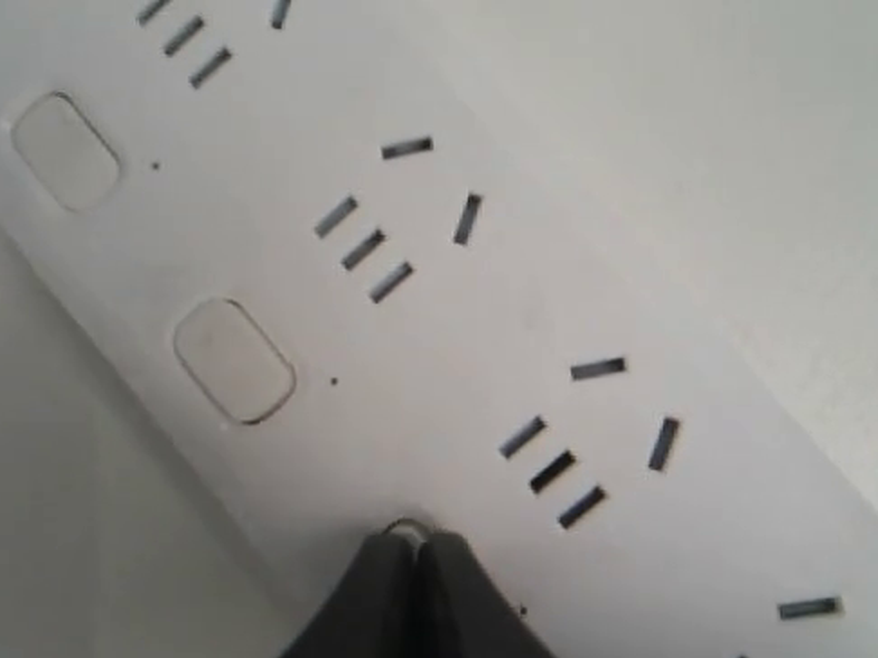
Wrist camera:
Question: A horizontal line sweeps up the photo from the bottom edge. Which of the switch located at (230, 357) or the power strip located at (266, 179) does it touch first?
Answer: The switch

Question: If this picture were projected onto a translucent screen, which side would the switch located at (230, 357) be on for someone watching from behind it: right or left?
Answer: Right

